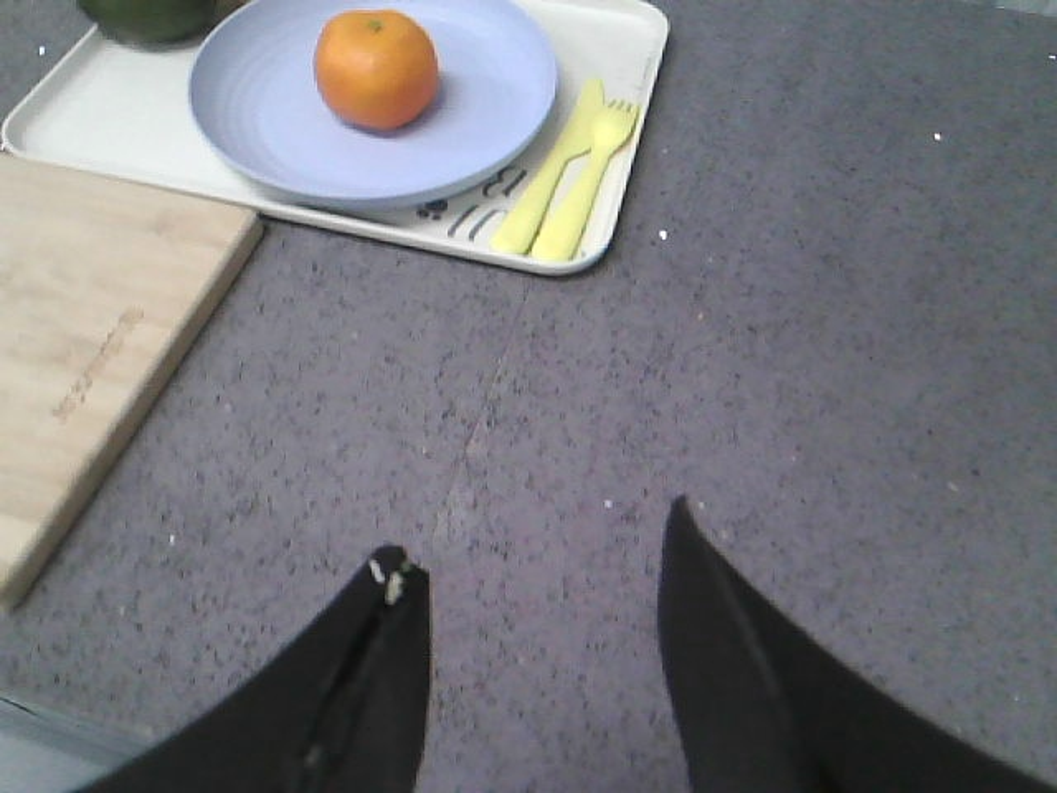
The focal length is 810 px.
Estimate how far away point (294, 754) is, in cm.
6.7
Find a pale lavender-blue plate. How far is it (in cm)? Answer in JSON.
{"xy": [471, 116], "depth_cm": 52.8}
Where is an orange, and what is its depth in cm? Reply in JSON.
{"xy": [377, 68], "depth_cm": 46.4}
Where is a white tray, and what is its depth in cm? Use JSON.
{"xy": [636, 99], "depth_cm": 53.8}
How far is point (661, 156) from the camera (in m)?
0.512
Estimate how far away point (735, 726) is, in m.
0.080
